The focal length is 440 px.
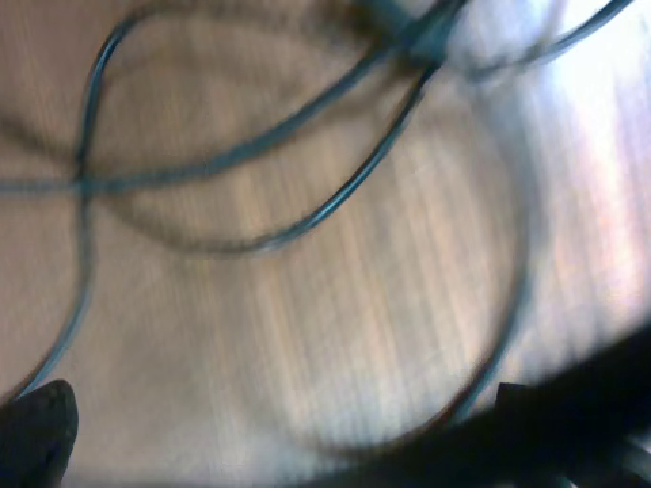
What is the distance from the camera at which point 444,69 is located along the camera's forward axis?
0.141 metres

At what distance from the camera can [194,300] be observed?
15.8 centimetres

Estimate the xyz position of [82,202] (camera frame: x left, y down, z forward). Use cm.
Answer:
(9.2, -1.6, 15.8)

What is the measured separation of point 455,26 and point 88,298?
0.160 m

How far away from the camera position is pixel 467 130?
143 millimetres

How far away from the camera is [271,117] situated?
14.8 cm

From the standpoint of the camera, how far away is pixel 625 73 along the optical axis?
0.137m

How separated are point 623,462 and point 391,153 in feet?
0.337

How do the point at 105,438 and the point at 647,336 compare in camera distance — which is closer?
the point at 647,336

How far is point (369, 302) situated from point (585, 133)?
0.085 m

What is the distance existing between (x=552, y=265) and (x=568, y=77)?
0.058 m

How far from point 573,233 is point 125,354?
0.162 metres

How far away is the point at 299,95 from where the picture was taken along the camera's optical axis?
0.481 ft

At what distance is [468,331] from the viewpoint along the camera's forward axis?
150 millimetres

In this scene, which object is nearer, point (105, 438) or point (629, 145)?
point (629, 145)

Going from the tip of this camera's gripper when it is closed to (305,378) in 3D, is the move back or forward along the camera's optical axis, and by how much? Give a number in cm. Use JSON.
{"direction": "forward", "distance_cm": 6.2}

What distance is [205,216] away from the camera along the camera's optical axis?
0.154 metres

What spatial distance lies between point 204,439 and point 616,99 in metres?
0.180

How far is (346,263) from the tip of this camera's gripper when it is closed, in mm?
65

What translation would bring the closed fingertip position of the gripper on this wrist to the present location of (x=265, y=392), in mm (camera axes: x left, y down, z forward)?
(15, 19, 64)

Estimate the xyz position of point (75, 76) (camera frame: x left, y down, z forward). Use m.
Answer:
(0.092, -0.062, 0.154)

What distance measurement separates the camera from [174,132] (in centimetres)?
15.2

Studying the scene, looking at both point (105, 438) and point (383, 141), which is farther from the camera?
point (105, 438)

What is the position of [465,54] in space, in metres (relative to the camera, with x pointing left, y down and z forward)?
(-0.044, -0.059, 0.140)

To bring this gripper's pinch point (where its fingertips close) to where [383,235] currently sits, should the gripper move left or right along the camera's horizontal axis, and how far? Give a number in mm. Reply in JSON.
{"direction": "right", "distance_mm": 26}
